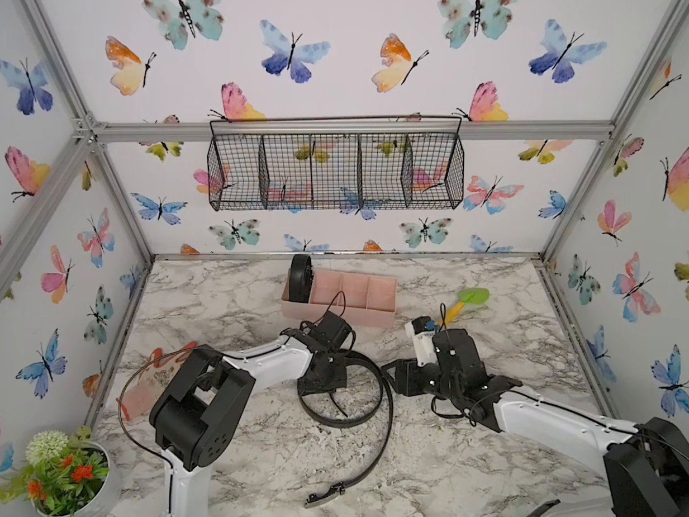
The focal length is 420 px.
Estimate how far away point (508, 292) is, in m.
1.152
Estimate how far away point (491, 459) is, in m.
0.871
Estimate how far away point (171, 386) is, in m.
0.535
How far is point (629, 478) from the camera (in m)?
0.435
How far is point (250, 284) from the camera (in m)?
1.168
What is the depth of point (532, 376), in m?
0.988
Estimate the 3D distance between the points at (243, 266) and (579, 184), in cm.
91.4
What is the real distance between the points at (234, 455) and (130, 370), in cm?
33.8
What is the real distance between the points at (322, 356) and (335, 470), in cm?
27.8
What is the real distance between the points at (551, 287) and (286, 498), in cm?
91.2
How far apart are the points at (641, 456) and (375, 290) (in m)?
0.735
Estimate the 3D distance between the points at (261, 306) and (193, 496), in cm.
59.4
